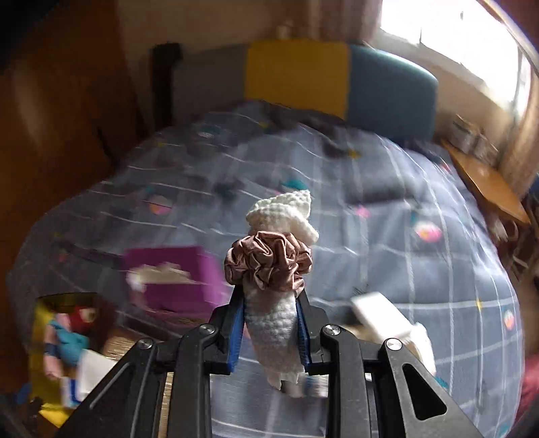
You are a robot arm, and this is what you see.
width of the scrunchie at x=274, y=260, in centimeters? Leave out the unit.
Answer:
2.9
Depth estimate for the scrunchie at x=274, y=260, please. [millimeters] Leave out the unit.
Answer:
101
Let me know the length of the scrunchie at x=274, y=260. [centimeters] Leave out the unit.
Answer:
4.5
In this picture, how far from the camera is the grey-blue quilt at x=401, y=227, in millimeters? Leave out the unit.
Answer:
349
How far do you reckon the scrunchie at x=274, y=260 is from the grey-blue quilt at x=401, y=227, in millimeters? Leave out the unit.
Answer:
362
